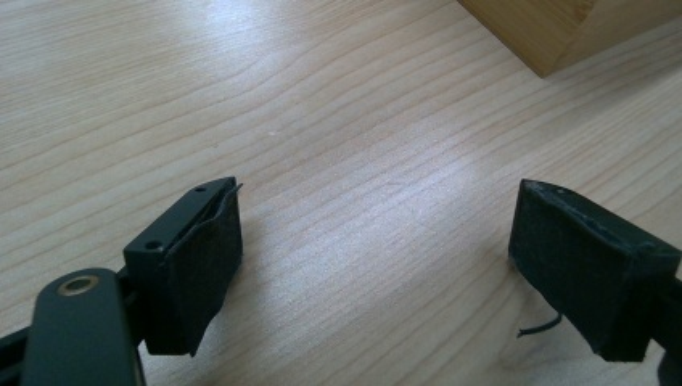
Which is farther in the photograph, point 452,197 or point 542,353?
point 452,197

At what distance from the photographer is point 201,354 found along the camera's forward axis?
92 millimetres

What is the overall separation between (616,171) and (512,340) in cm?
7.3

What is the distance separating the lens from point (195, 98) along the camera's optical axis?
131 mm

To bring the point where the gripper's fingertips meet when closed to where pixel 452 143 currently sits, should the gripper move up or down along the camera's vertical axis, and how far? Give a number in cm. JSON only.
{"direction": "up", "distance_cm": 2.5}

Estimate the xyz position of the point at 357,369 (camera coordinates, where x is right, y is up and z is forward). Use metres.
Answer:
(0.004, -0.046, 0.091)

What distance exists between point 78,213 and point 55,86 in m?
0.058

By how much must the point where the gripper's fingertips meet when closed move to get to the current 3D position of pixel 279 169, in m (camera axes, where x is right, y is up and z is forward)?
(-0.031, 0.015, 0.004)

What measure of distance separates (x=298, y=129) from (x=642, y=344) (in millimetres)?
107

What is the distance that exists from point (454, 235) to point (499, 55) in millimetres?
84

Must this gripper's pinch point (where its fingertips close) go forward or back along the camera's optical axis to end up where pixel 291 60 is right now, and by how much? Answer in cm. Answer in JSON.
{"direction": "forward", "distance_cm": 2.7}

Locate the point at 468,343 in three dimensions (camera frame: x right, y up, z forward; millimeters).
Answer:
(35, -41, 95)

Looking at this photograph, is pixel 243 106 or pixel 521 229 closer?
pixel 521 229

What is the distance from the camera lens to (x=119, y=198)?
0.367 ft

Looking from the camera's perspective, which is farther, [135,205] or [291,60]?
[291,60]

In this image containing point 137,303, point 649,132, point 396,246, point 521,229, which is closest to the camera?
point 137,303

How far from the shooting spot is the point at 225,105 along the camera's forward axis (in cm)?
13.0

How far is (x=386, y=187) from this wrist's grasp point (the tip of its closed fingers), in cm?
1.1

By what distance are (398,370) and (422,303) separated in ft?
0.063

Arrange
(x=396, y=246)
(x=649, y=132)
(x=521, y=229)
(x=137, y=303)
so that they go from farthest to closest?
(x=649, y=132), (x=396, y=246), (x=521, y=229), (x=137, y=303)

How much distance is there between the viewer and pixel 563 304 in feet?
0.243

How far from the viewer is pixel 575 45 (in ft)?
0.419

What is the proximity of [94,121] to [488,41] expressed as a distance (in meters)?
0.158

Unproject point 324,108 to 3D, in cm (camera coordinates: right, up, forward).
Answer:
(-0.6, 3.2, 13.0)

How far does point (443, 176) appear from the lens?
11.8 centimetres

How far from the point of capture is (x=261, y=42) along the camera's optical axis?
144 millimetres

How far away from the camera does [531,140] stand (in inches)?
4.94
